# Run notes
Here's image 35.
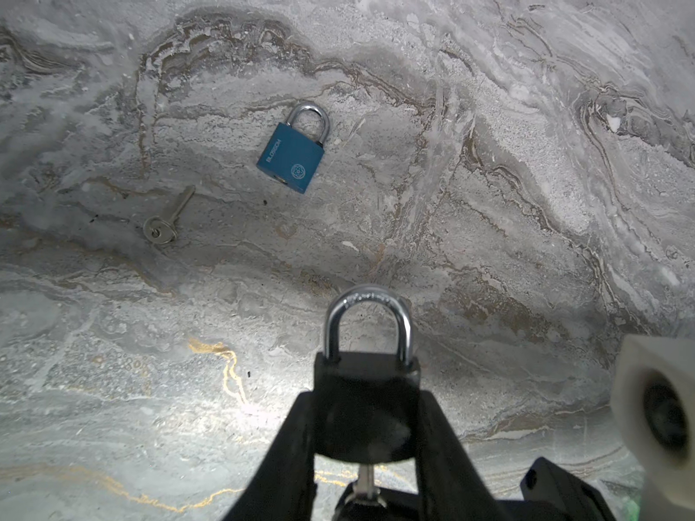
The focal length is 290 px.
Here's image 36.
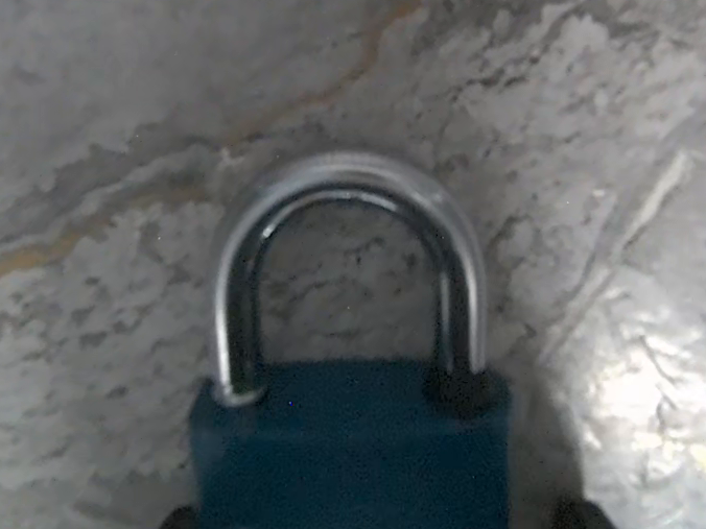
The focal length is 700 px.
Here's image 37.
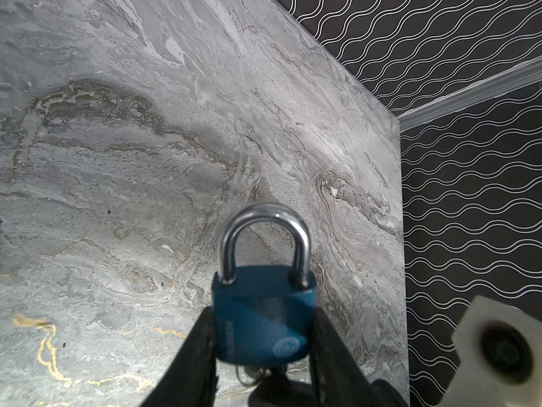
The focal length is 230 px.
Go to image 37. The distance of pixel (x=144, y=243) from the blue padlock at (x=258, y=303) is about 221mm.
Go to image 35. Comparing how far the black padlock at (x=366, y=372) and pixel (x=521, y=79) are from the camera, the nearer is the black padlock at (x=366, y=372).
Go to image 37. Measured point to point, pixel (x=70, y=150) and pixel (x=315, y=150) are 373mm apart.
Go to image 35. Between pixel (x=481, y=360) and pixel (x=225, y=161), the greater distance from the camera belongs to pixel (x=481, y=360).
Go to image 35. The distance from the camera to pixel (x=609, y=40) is 299mm.
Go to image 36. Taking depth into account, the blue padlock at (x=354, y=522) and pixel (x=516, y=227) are 38mm apart.
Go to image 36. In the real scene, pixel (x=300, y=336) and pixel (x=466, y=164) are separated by 29mm, point to point.
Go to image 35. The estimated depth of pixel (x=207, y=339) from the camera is 210mm.
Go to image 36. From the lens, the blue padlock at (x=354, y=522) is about 88mm away.
